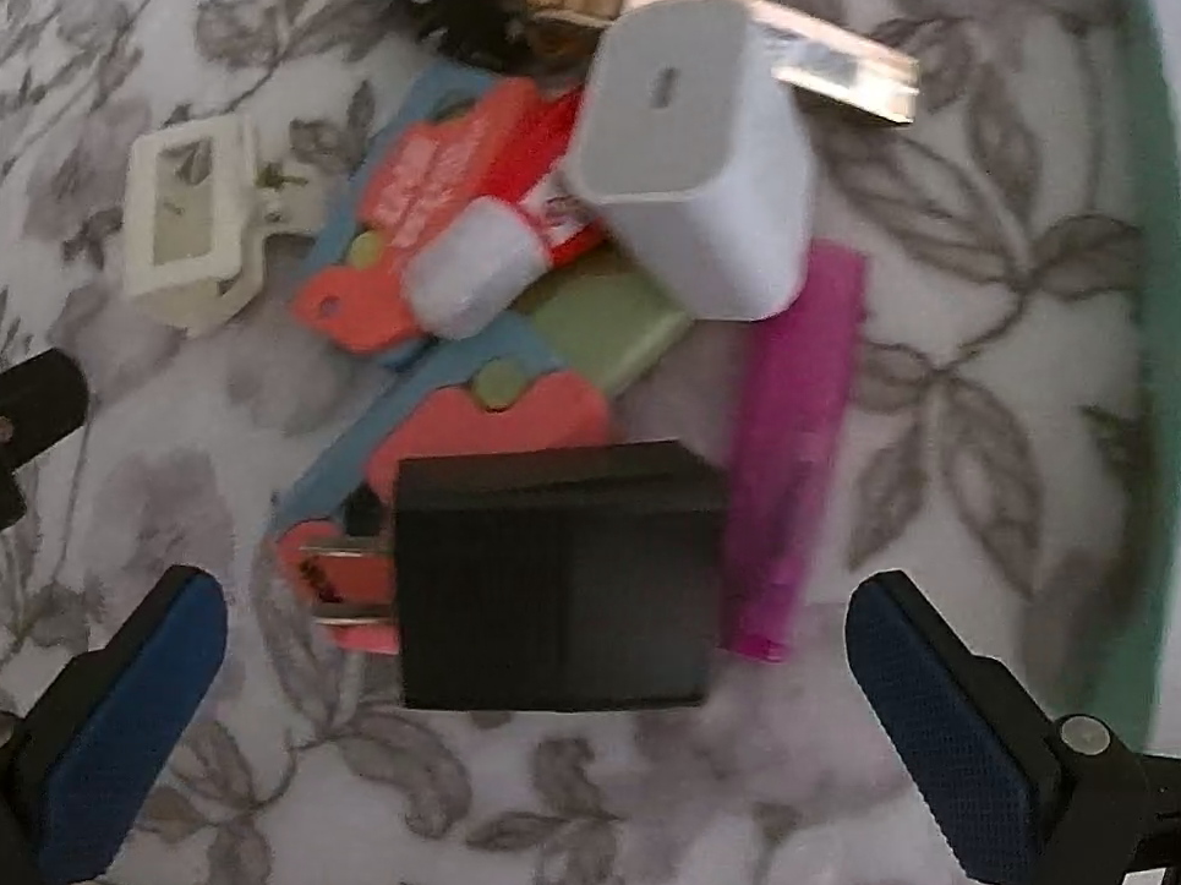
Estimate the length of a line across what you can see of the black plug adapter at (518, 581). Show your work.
Physical size ~ 5.0 cm
Opposite edges: (395, 588), (719, 571)
Apparent size = sqrt((719 - 395)**2 + (588 - 571)**2) = 324 px
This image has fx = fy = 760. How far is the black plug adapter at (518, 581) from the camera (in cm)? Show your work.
Distance = focal length * physical size / apparent size = 760 * 5.0 / 324 = 11.7 cm
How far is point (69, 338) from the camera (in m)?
0.21
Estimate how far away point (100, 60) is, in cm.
25.4
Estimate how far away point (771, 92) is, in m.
0.11
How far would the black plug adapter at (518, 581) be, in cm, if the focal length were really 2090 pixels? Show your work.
Distance = focal length * physical size / apparent size = 2090 * 5.0 / 324 = 32.3 cm
